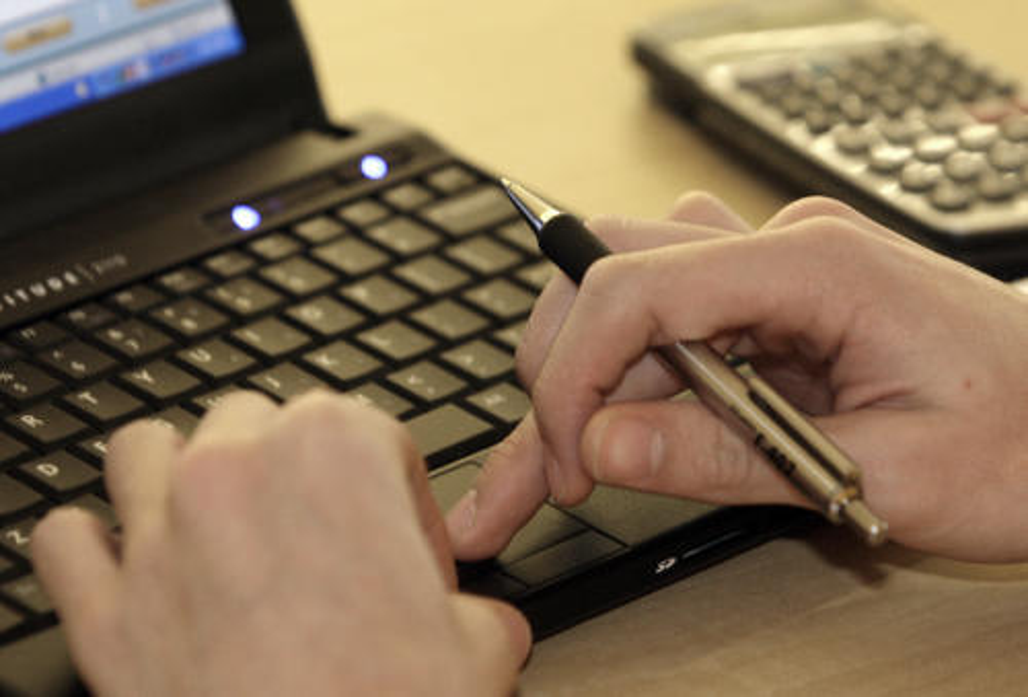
Do you know how wide the pen is? Tell me briefly. The pen is roughly 11 mm across.
Check the length of the pen. Tell me briefly. The actual length of the pen is close to 123 mm.
Give the depth of the pen relative to the camera. Tell me briefly. In camera coordinates, the pen has a depth of 579 mm.
